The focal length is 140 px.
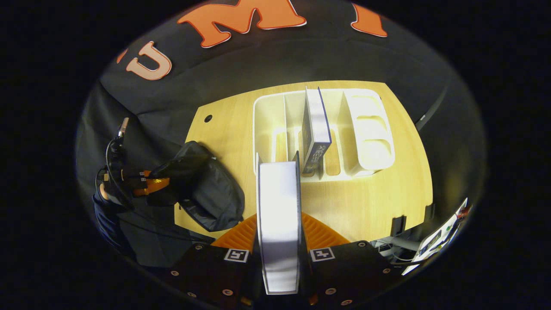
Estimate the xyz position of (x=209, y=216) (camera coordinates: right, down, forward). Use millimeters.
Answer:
(-257, 251, 445)

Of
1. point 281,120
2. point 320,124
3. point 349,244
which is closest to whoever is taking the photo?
point 349,244

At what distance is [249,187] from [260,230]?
372mm

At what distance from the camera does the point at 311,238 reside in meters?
0.09

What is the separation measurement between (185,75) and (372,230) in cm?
103.6

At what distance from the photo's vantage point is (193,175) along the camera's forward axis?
429mm

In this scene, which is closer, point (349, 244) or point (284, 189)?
point (349, 244)

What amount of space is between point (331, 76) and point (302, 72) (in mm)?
134

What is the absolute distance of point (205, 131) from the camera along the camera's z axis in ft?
2.10

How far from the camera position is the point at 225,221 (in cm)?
39.6

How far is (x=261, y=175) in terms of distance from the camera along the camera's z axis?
0.13 m

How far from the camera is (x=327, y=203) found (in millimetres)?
380

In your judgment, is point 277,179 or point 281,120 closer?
point 277,179

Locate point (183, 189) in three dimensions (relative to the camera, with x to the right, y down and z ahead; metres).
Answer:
(-0.343, 0.128, 0.415)

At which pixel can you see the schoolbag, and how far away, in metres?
(206, 189), 0.466 metres

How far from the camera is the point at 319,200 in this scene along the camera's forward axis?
15.39 inches

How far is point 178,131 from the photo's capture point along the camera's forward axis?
0.86 metres

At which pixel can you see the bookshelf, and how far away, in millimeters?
(366,129), 275 millimeters

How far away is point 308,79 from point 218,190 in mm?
653
